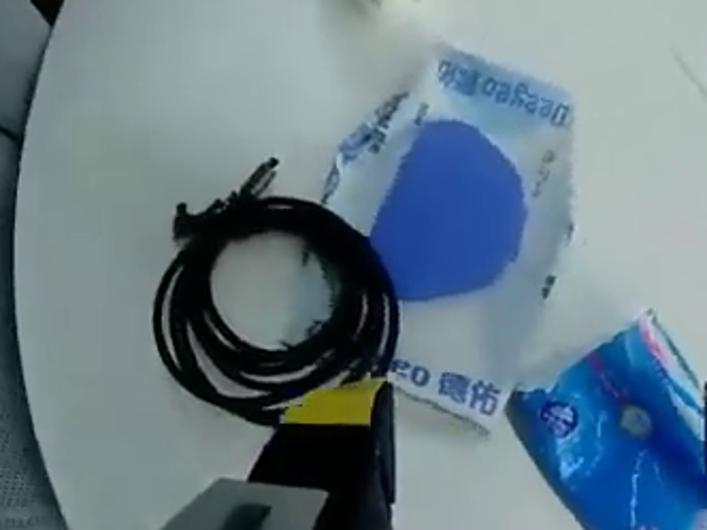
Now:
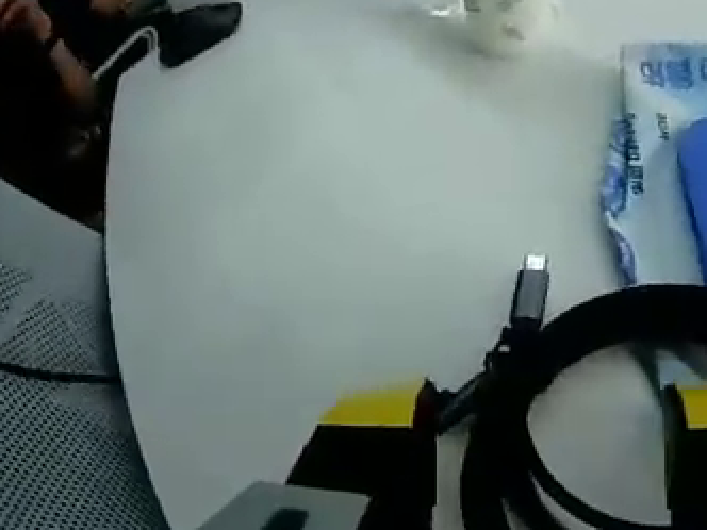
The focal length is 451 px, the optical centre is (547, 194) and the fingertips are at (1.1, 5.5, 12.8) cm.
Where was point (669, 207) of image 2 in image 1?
[385, 170]
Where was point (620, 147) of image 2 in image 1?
[381, 115]
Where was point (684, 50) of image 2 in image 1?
[479, 65]
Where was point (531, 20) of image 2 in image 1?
out of view
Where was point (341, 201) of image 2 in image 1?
[204, 71]
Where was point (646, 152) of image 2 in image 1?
[395, 126]
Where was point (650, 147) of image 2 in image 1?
[401, 124]
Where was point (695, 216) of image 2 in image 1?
[395, 184]
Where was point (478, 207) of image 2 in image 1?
[274, 114]
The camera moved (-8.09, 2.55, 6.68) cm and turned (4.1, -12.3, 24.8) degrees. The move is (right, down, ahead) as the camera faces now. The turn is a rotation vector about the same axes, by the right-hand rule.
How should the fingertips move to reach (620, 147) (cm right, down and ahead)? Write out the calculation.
Match in image 1: (381, 115)
Lens distortion: too large to triangulate
Depth ≈ 19.8 cm
Right of the camera = (x − centre x) × depth ÷ focal length = (620 − 547) × 19.8 ÷ 451 = 3.2 cm
Down from the camera = (y − centre y) × depth ÷ focal length = (147 − 194) × 19.8 ÷ 451 = -2.1 cm
Offset = (right, down, depth) − fingertips = (3.2, -2.1, 19.8) − (1.1, 5.5, 12.8) = (2.1, -7.6, 7.0) cm
Would the fingertips close on that exact spot? no
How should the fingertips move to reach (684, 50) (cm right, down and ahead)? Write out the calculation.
Match in image 1: (479, 65)
Lens distortion: too large to triangulate
Depth ≈ 22.0 cm
Right of the camera ≈ 7.2 cm
Down from the camera ≈ -7.6 cm
Offset = (right, down, depth) − fingertips = (7.2, -7.6, 22.0) − (1.1, 5.5, 12.8) = (6.1, -13.1, 9.2) cm
Would the fingertips close on that exact spot? no
